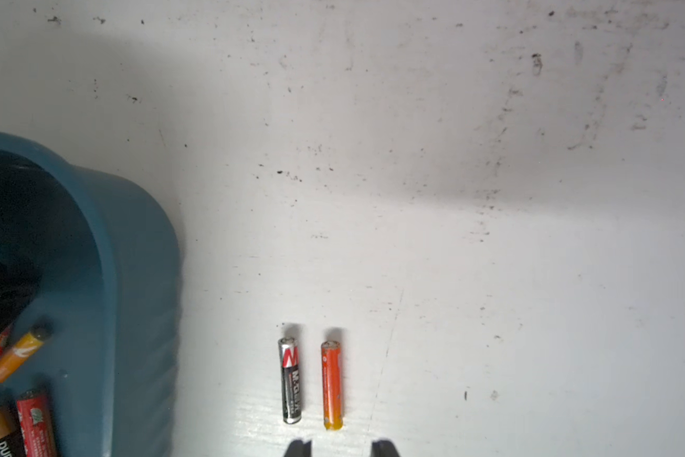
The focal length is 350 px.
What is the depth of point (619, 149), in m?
0.162
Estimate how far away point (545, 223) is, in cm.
17.0
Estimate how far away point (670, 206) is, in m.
0.163
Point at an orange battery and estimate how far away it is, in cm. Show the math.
Location: (328, 349)
Edges: (330, 341), (334, 429)
Apparent size = √((334 - 330)² + (429 - 341)²) = 88 px
Real size ≈ 4.5 cm
Distance from the camera = focal length × real size / apparent size = 350 × 4.5 / 88 = 17.9 cm
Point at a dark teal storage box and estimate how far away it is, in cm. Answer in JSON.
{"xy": [28, 209], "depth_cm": 19.8}
